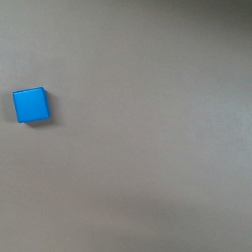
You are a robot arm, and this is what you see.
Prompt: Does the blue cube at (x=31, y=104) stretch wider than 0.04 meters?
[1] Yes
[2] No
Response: [1] Yes

